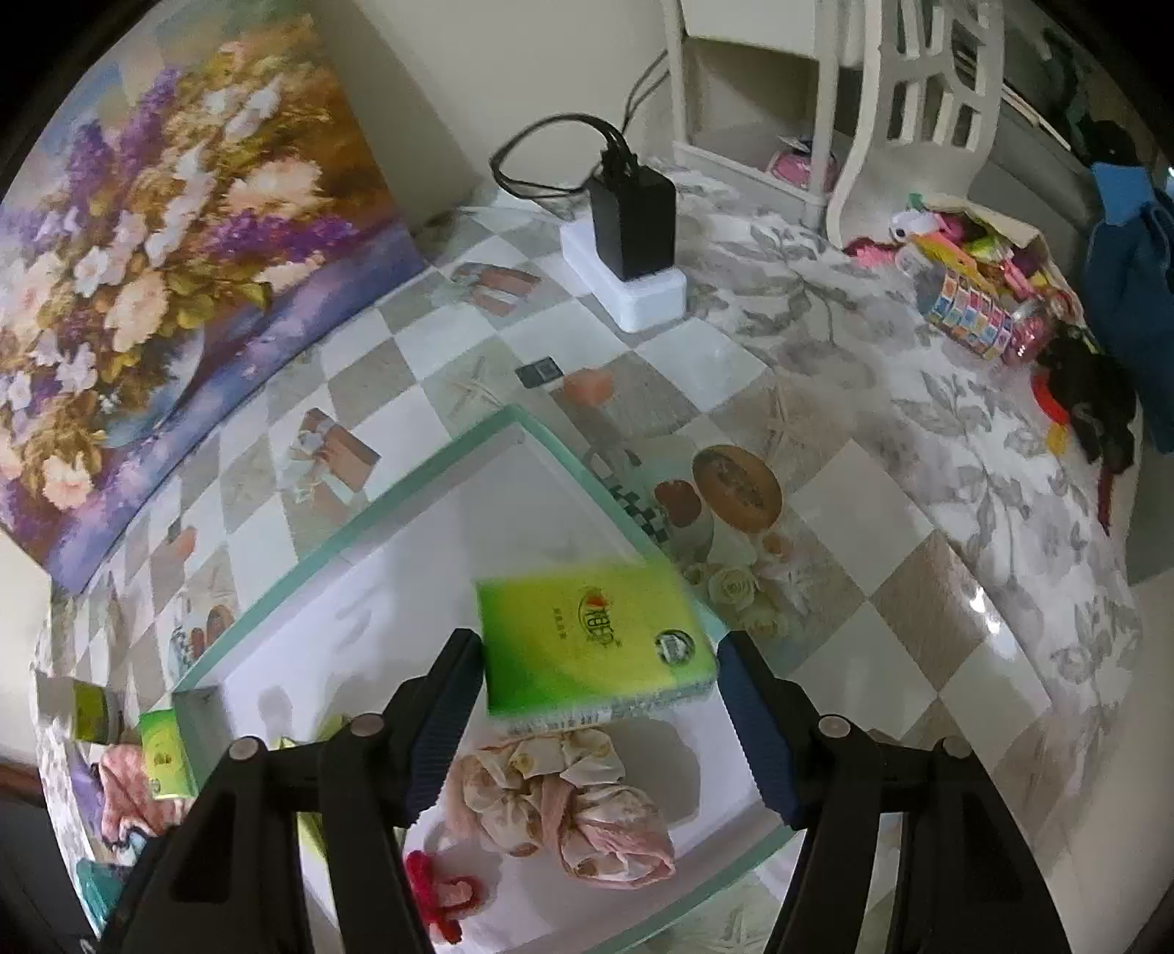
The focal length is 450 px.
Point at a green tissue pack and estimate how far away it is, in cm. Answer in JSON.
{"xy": [585, 643], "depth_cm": 11.6}
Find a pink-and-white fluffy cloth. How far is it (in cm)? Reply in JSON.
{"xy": [556, 793], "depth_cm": 15.0}
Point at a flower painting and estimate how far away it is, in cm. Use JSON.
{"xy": [258, 233], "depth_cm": 23.4}
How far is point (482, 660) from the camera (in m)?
0.11
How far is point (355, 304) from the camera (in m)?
0.33
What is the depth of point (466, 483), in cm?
23.7
